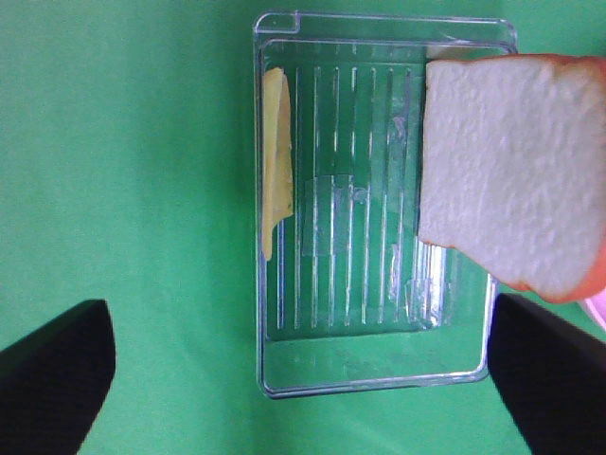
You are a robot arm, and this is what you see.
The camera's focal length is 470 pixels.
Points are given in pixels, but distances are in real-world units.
straight-line distance pixel (324, 311) to pixel (81, 389): 20.9 centimeters
measured depth of pixel (155, 20): 25.5 centimeters
distance from pixel (230, 55) to pixel (155, 20): 4.3 centimeters
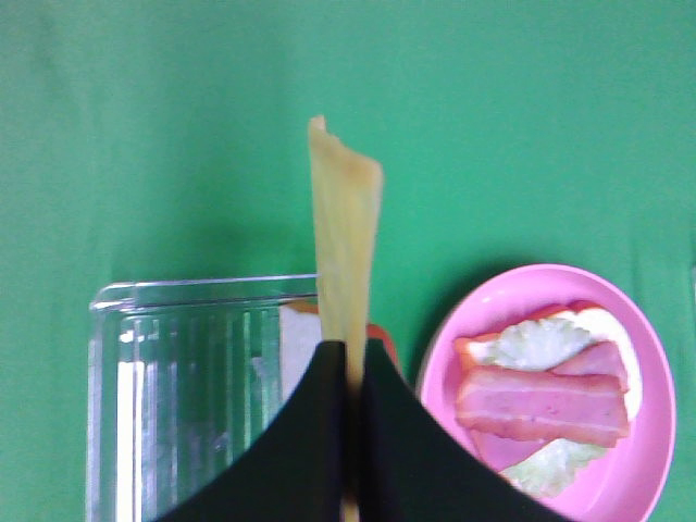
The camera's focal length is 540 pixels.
straight-line distance pixel (60, 97) to pixel (124, 318): 13.9 centimeters
measured depth of pixel (694, 232): 47.0 centimeters
distance from pixel (137, 234) to pixel (116, 58): 11.2 centimeters
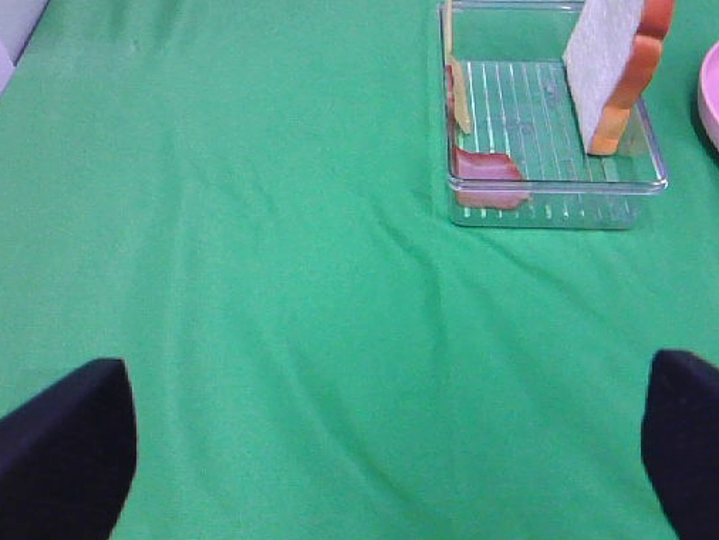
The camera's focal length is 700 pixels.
straight-line distance pixel (249, 500) to pixel (306, 516): 2.9 centimeters
measured depth of pixel (232, 429): 38.1 centimeters
distance from pixel (328, 63) to pixel (714, 321): 33.8 centimeters
